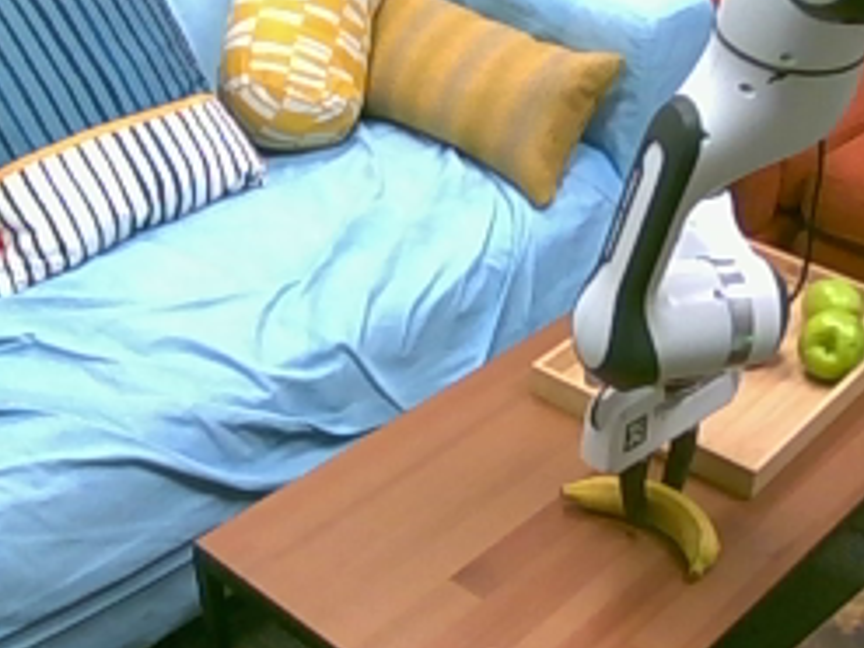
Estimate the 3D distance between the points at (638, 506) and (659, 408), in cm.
10.9
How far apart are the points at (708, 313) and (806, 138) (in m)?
0.172
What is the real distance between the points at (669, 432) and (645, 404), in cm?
6.3
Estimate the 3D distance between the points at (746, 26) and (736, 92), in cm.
4.7
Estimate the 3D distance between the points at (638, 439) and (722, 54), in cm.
39.9
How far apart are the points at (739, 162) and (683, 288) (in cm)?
14.1
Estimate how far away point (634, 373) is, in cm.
110.6
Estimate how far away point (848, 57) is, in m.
0.961
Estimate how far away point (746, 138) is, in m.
0.995
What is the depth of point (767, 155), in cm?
100.7
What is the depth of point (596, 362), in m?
1.131
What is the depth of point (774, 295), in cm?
113.5
